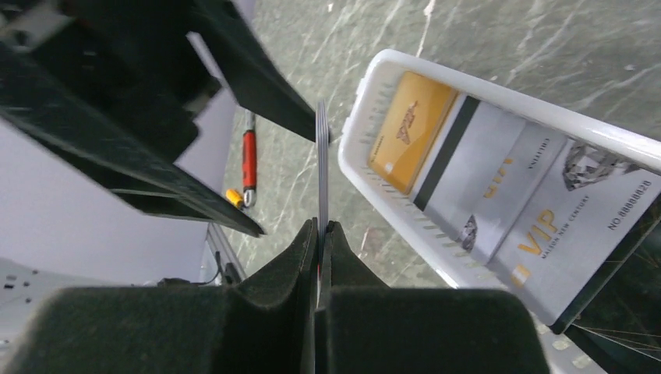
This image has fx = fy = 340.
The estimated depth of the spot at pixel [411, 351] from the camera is 2.9 centimeters.
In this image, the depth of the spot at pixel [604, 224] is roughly 15.4 centimeters.
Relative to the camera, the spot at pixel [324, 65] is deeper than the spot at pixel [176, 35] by 24.5 centimeters.
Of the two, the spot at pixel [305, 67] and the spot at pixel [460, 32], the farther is the spot at pixel [305, 67].
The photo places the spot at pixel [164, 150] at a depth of 18.9 centimeters.
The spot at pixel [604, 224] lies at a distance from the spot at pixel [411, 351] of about 17.0 centimeters.
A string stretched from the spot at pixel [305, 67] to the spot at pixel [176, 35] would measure 30.4 centimeters.
